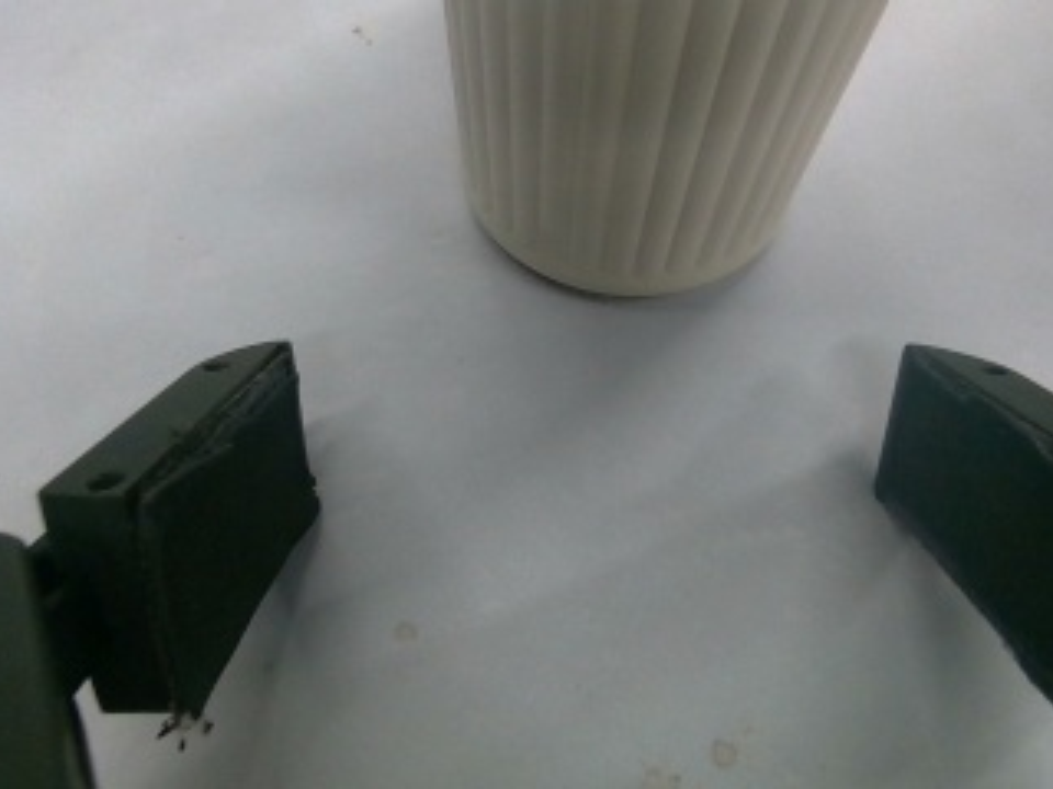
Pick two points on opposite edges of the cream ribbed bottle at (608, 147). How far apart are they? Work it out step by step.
True size ≈ 5.0 cm
Endpoints: (462, 147), (814, 147)
Size in the image = 814 - 462 = 352 px
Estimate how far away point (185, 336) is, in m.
0.112
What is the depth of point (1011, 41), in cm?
14.3
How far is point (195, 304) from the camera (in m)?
0.115
